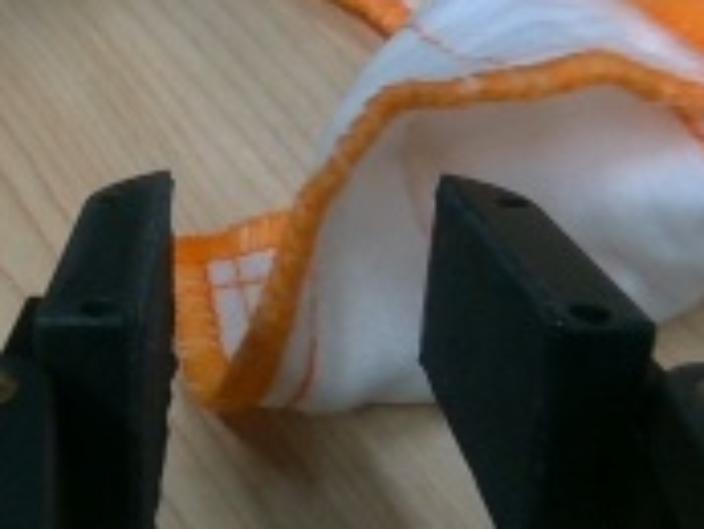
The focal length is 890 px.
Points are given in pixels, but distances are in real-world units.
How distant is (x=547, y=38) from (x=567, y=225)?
1.13 inches

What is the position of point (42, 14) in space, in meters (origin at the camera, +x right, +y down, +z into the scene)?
(-0.062, -0.051, 0.170)

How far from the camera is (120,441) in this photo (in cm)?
7.3

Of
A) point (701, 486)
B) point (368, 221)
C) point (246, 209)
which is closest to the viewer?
point (701, 486)

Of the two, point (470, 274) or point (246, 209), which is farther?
point (246, 209)

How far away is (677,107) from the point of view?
0.418ft

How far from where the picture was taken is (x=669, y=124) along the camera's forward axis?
128 millimetres

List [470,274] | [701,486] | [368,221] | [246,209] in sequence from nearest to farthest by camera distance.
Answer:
[701,486]
[470,274]
[368,221]
[246,209]

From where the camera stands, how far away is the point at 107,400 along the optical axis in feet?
0.237

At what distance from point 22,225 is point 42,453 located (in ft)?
0.310

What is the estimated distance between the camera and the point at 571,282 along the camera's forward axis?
8.1cm

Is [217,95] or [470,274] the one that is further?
[217,95]

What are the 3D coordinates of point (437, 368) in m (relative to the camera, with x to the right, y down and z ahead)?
(0.009, 0.011, 0.099)

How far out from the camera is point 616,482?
0.080 metres

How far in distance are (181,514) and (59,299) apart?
0.062 m

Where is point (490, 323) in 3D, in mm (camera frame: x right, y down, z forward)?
(12, 5, 86)

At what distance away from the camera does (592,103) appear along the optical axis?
0.128 metres

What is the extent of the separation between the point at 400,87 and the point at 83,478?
0.194 feet

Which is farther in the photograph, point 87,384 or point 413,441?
point 413,441

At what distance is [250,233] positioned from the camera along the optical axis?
14.7cm

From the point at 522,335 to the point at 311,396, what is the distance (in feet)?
0.186

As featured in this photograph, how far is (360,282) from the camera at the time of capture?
116 mm

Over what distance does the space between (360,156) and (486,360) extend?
31mm
